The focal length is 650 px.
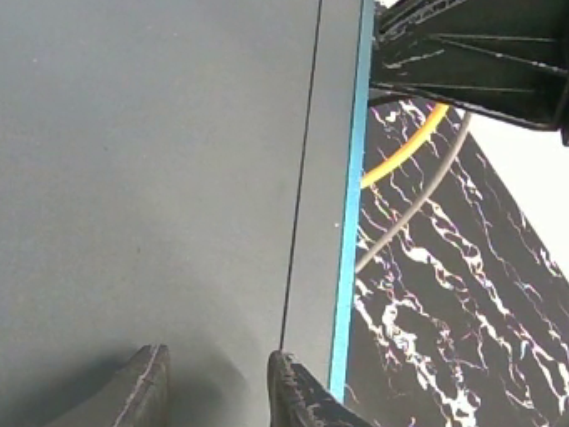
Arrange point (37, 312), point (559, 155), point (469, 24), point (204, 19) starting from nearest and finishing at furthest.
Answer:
point (37, 312) < point (204, 19) < point (469, 24) < point (559, 155)

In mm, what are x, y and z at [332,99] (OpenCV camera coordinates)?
(14, -35, 207)

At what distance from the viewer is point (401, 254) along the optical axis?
0.65 metres

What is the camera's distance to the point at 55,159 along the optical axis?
15.3 cm

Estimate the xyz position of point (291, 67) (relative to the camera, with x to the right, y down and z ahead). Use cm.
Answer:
(0.1, -4.3, 20.2)

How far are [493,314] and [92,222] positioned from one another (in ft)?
2.00

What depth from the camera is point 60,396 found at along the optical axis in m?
0.14

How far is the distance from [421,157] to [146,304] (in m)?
0.60

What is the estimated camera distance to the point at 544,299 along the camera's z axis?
2.457 feet

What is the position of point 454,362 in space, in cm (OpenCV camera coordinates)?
(16.6, 14.7, 64.2)

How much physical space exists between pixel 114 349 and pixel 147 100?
2.60 inches

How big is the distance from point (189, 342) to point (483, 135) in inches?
27.10

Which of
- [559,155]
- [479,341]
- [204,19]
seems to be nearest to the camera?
[204,19]

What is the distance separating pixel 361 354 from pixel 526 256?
27.7 centimetres

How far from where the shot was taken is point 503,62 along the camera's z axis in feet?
0.74

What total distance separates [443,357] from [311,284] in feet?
1.62

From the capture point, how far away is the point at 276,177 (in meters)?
0.19

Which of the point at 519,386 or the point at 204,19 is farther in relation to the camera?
the point at 519,386

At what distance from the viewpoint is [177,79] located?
0.585ft

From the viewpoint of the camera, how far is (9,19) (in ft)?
0.52

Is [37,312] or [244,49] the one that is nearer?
[37,312]

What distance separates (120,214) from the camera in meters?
0.16
